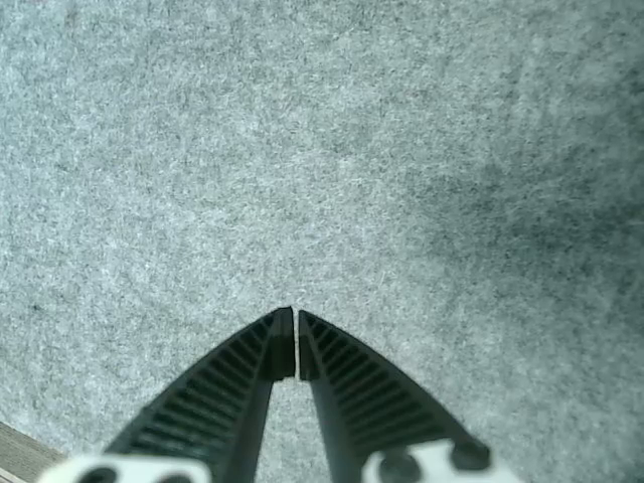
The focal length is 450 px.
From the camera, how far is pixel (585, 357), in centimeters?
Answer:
about 17.4 cm
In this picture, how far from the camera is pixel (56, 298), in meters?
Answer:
about 0.255 m
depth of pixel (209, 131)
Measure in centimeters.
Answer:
about 21.7 cm
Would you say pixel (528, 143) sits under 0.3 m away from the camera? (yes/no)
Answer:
yes
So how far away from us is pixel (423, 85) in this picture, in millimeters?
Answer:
about 186 mm
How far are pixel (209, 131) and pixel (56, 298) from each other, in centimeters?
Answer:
about 13.2 cm
